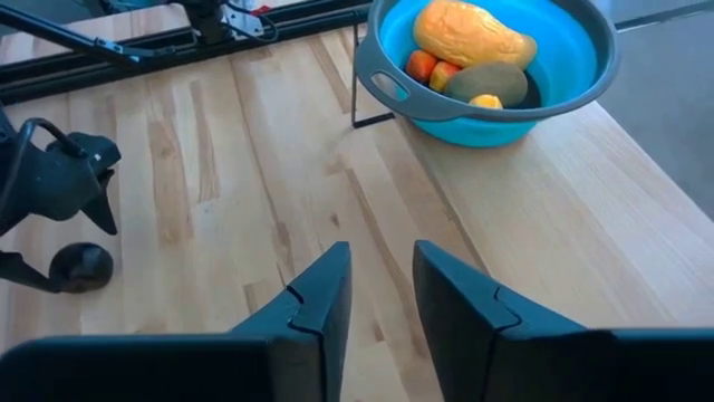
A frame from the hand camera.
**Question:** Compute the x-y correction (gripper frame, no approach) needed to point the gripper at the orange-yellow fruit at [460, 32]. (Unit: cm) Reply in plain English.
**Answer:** To line the gripper up with the orange-yellow fruit at [460, 32] in its own frame, it should move 8.4 cm to the right and 8.2 cm up.

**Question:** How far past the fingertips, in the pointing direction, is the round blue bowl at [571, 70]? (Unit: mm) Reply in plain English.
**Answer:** The approach-axis offset between the TCP and the round blue bowl at [571, 70] is 242 mm.

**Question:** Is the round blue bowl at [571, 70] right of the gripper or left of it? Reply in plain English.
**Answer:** Horizontally, the round blue bowl at [571, 70] is offset from the gripper to the right.

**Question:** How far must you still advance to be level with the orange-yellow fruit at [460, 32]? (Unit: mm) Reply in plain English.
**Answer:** To be level with the orange-yellow fruit at [460, 32], the gripper must still advance 265 mm.

